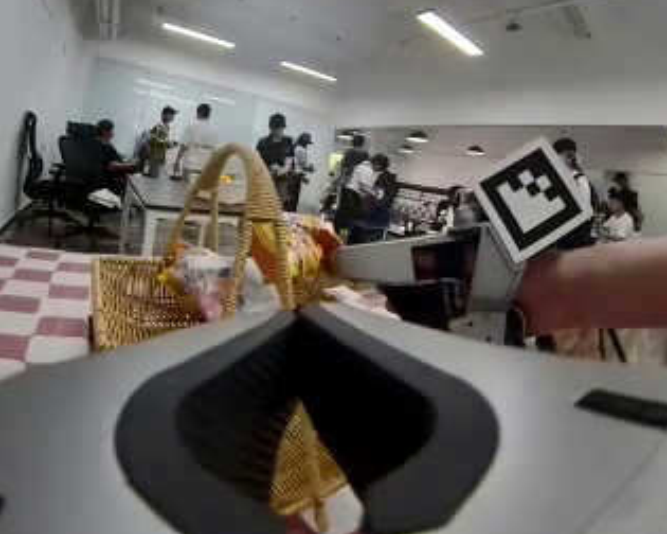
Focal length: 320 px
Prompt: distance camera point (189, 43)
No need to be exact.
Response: 3.9 meters

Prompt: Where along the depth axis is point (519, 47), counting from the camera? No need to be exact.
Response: 3.5 meters

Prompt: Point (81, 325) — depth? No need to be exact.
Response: 0.5 meters

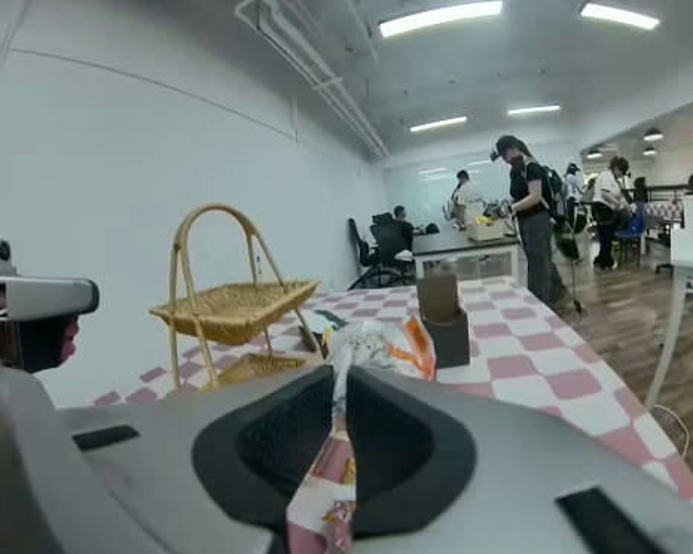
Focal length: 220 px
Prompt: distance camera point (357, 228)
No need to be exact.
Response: 3.6 meters

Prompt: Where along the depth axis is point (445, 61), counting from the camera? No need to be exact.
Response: 2.6 meters

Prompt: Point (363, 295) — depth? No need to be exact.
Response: 0.9 meters

